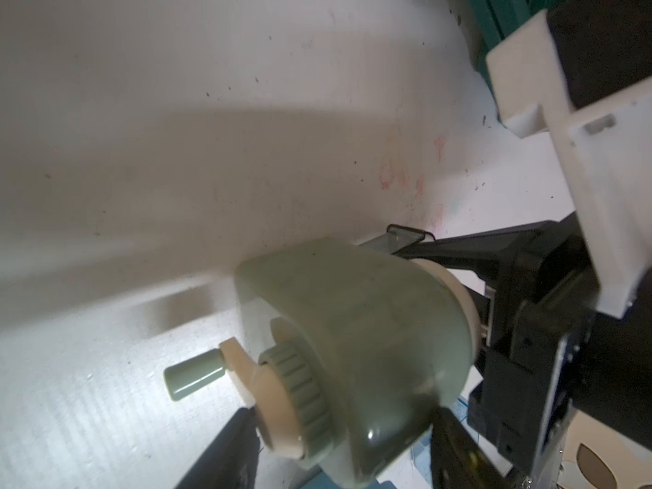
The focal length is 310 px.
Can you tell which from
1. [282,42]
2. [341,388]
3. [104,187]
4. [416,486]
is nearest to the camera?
[341,388]

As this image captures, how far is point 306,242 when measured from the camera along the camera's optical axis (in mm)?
150

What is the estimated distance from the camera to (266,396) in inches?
3.21

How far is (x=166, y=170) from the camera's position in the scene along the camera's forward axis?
0.112 m

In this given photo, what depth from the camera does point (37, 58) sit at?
0.295ft

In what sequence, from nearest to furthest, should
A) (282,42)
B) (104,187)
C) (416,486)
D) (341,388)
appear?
(341,388) → (104,187) → (282,42) → (416,486)

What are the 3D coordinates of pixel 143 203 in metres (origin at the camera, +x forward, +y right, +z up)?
(0.111, -0.063, 0.013)

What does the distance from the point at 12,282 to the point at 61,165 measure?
0.117ft

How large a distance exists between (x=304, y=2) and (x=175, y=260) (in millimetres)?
109

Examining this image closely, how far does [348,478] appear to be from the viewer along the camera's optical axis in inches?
3.27

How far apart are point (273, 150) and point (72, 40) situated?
66 mm

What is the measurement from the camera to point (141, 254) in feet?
0.374

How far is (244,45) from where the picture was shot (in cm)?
11.8

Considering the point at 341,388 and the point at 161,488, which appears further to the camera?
the point at 161,488

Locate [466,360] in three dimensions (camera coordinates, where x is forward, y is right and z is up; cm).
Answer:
(9.9, 4.7, -3.6)

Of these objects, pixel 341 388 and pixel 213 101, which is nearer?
pixel 341 388

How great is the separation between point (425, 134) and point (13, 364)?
0.202 metres

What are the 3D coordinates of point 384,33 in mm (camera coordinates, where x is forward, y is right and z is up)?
(151, 29, 97)

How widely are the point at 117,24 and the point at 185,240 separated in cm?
6.6

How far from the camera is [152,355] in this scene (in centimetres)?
12.4

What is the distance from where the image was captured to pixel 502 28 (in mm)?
161

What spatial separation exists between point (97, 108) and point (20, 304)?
0.061m

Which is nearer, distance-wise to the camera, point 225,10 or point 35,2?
point 35,2
